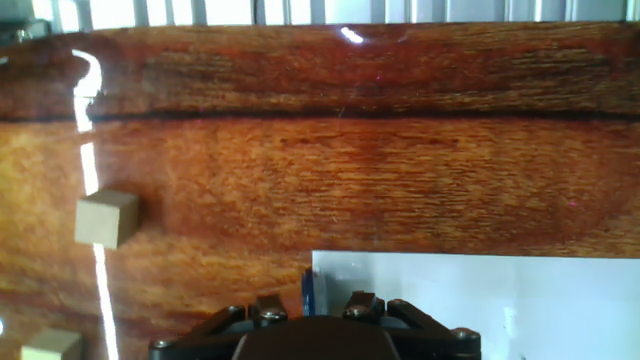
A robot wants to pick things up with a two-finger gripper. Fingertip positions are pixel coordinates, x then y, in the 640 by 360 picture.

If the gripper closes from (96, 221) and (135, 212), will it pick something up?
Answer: No

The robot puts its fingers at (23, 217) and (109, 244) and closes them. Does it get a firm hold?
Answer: No

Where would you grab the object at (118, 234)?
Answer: [[71, 203], [160, 224]]

